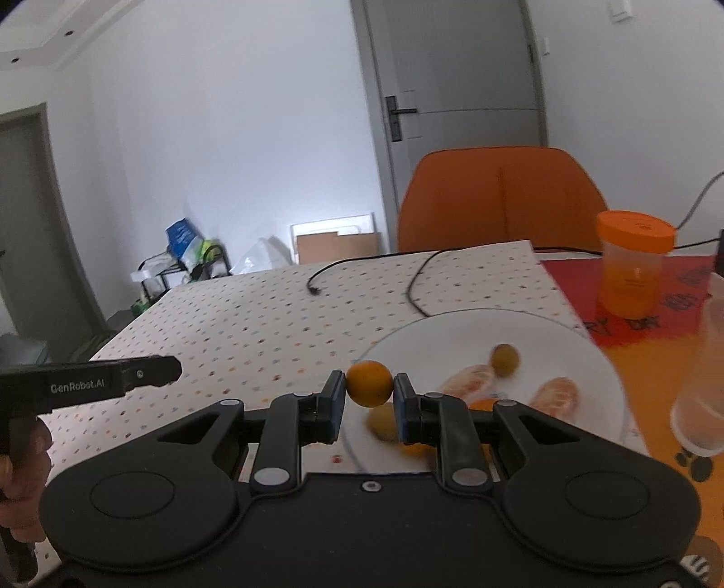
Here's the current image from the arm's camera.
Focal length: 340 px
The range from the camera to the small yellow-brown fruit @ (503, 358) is 262 mm.
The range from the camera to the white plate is 296 mm.
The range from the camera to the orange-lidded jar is 266 mm.
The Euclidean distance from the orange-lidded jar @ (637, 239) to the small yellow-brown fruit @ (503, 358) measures 198 mm.
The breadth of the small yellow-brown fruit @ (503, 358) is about 25 mm.
